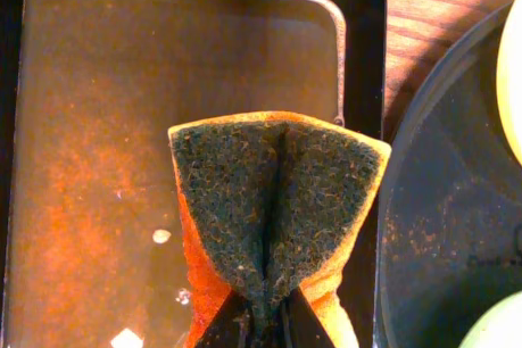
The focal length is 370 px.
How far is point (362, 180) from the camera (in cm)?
8.4
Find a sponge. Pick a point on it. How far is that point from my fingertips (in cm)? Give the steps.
Where the fingertips would meet: pixel (260, 303), depth ~ 9.5 cm
Sponge: pixel (280, 172), depth ~ 8.9 cm
Ahead = object depth - fingertip depth = 8.9 - 9.5 = -0.6 cm
Right of the fingertips ~ 0.5 cm
Down from the fingertips ~ -3.4 cm
Total distance = sqrt(ahead**2 + right**2 + down**2) = sqrt((-0.6)**2 + 0.5**2 + (-3.4)**2) = 3.5 cm
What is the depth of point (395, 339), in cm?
22.1
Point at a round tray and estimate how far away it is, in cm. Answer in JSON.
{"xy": [482, 239], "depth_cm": 23.3}
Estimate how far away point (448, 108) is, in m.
0.229
